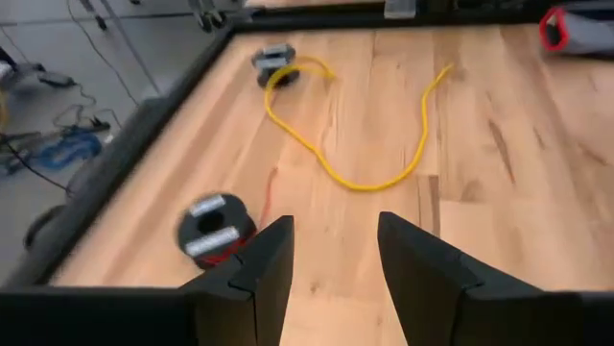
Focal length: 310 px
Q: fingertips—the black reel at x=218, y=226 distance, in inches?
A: 7.8 in
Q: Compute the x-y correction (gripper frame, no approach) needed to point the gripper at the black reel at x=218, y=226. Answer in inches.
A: left 3.7 in, down 3.3 in
